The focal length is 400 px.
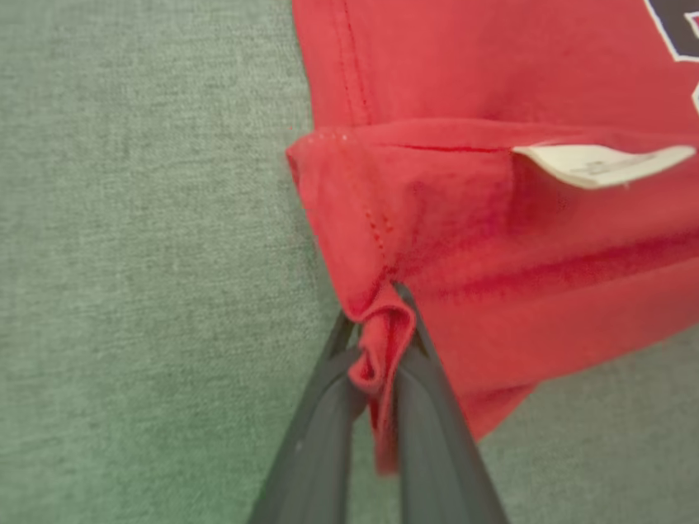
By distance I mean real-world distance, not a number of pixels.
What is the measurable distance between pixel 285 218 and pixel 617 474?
0.394 feet

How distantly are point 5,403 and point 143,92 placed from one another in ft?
0.29

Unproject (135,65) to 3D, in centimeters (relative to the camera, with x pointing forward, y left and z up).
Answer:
(12.3, 6.3, 5.8)

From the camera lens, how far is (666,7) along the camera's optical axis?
0.518 ft

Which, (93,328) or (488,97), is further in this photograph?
(488,97)

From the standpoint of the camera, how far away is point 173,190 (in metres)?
0.11

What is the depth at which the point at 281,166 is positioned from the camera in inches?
4.56

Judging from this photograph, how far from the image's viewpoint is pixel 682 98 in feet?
0.47

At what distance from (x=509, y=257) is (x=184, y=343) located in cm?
9.1

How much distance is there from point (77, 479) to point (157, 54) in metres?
0.12

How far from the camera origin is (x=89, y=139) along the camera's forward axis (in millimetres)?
114

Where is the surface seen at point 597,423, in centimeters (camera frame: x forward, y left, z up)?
(10.9, -7.3, -4.7)

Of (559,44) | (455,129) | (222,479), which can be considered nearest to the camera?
(222,479)

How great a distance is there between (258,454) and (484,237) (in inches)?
3.28

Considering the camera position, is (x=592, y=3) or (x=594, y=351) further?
(x=592, y=3)

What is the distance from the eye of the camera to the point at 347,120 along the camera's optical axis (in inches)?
4.75

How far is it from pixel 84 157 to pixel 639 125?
0.18 meters

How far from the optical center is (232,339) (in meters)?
0.10

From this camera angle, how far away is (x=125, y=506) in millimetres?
90

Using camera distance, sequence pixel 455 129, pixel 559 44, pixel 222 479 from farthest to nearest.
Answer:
pixel 559 44 → pixel 455 129 → pixel 222 479

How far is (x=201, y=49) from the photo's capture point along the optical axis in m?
0.13

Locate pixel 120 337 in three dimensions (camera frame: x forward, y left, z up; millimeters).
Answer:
(100, 56, -19)

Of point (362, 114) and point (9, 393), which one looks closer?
point (9, 393)
